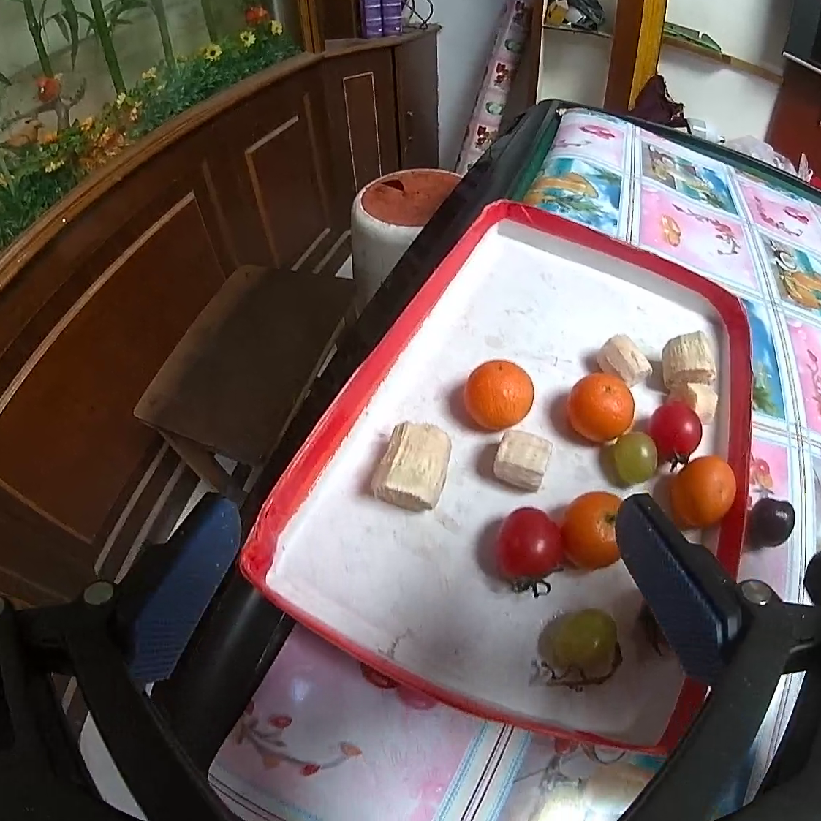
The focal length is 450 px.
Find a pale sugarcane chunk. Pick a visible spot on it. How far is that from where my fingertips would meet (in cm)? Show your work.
Where the fingertips would meet: pixel (428, 482), depth: about 13.1 cm
Pale sugarcane chunk: pixel (410, 472), depth: about 18.3 cm
Ahead = object depth - fingertip depth = 18.3 - 13.1 = 5.2 cm
Right of the fingertips: about -0.7 cm
Down from the fingertips: about 1.0 cm
Total distance = sqrt(ahead^2 + right^2 + down^2) = sqrt(5.2^2 + (-0.7)^2 + 1.0^2) = 5.3 cm
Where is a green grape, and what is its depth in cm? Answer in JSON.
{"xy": [634, 452], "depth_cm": 20.0}
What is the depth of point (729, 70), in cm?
101.6
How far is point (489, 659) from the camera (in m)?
0.157
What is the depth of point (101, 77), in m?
0.517
